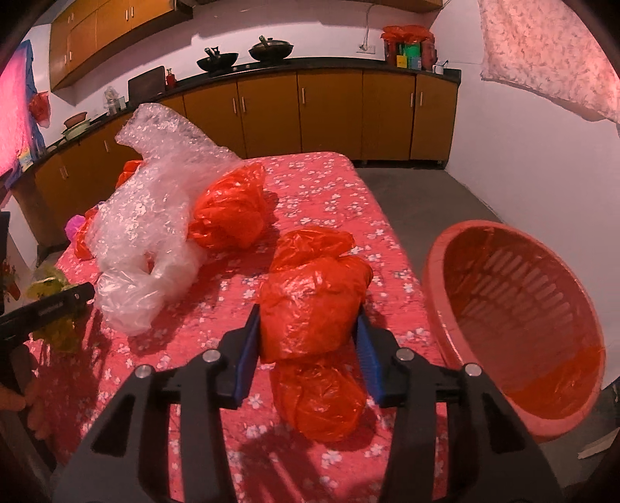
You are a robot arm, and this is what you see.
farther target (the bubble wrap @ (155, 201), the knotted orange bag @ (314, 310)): The bubble wrap.
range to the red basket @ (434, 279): 7.1 inches.
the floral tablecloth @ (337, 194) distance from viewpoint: 12.2 inches.
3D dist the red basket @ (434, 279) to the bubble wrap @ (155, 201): 9.4 inches.
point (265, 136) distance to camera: 56.0 inches.
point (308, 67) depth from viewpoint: 44.4 inches.
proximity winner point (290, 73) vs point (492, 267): Point (492, 267).
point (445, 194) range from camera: 52.4 inches.
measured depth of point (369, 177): 59.1 inches.
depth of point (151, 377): 2.3 inches.
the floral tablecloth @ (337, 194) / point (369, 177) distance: 51.9 inches.
